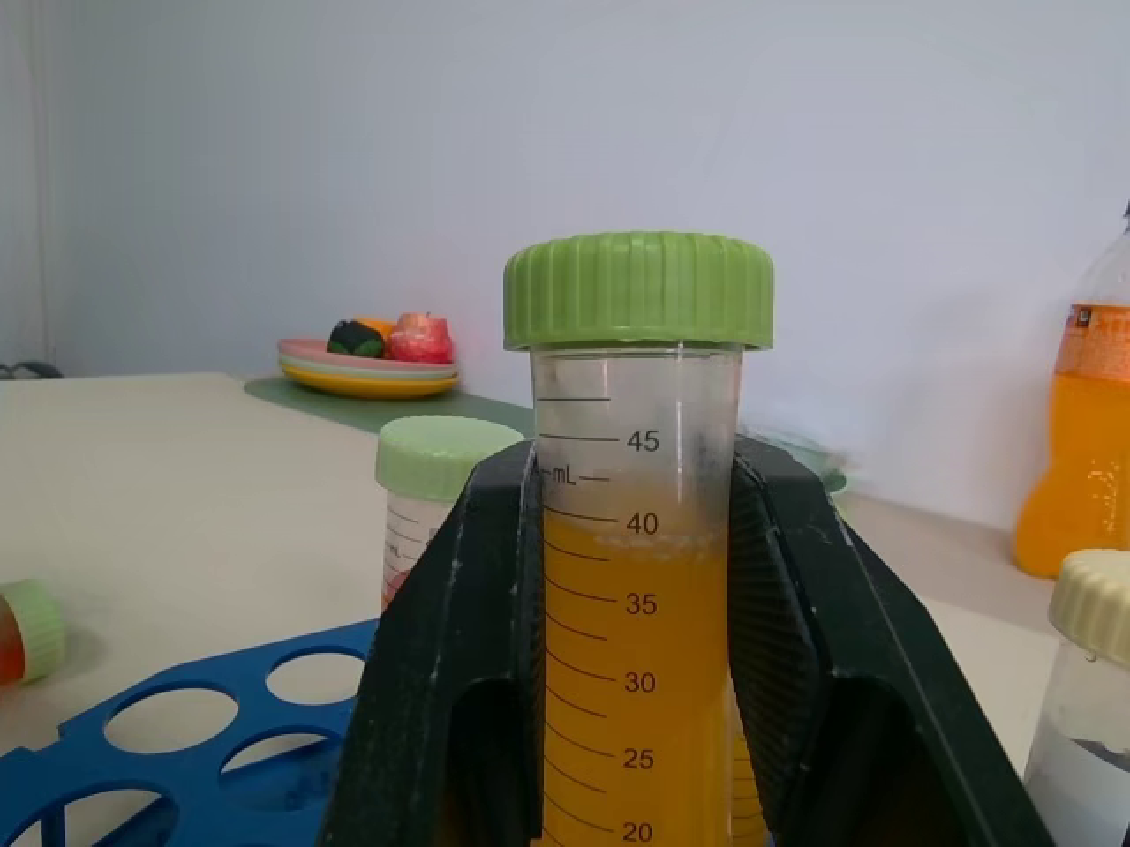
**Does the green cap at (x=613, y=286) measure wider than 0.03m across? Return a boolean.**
false

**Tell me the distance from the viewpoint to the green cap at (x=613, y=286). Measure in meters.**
0.077

